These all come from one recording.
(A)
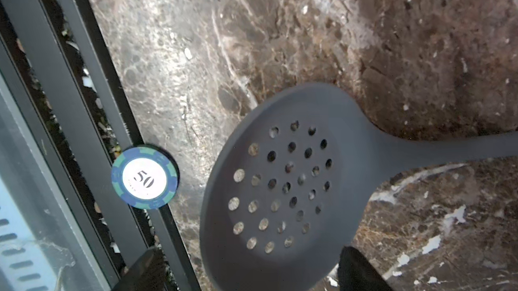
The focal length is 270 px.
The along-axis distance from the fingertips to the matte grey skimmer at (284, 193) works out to 0.04 m.
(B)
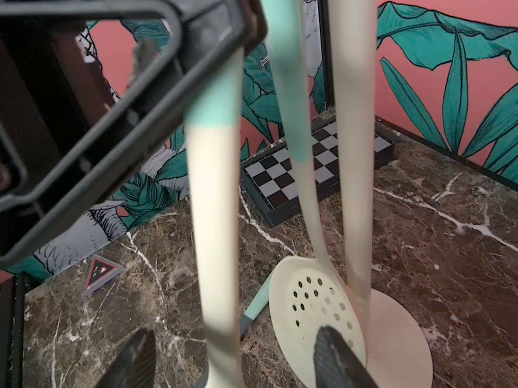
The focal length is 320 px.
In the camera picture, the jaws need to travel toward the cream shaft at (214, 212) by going up.
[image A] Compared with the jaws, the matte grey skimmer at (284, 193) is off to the right.
